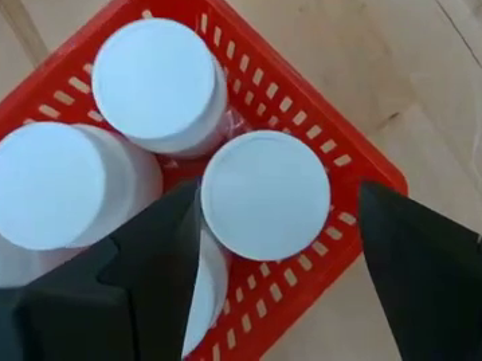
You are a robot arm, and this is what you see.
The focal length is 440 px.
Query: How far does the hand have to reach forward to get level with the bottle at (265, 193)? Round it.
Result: 1 cm
